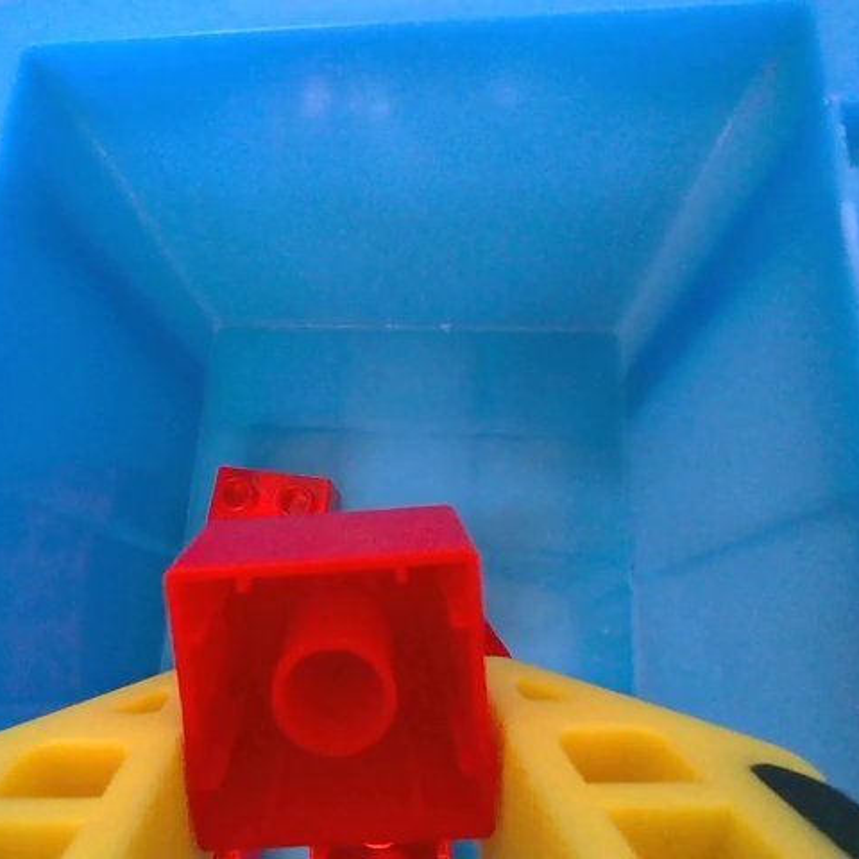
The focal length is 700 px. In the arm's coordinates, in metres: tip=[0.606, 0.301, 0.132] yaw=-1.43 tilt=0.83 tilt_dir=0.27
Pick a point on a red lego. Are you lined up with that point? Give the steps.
Red lego: at (333, 689)
Spot straight below the gripper: (343, 694)
Error right in the picture ≈ 0.002 m
Error up in the picture ≈ 0.000 m
Picture right, in the arm's axes = (cos(yaw), sin(yaw)) = (cos(-1.43), sin(-1.43)) = (0.140, -0.990)
Picture up, in the arm's axes = (-sin(yaw), cos(yaw)) = (0.990, 0.140)
Move = error right × picture right + error up × picture up = 0.002 × (0.140, -0.990) + 0.000 × (0.990, 0.140) = (0.000, -0.002) m
Target = tip + move = (0.606, 0.301) + (0.000, -0.002) = (0.606, 0.299) m
Length of the move = √(0.000² + (-0.002)²) = 0.002 m
Lined up (within 0.02 m)? 0.002 < 0.02, so yes
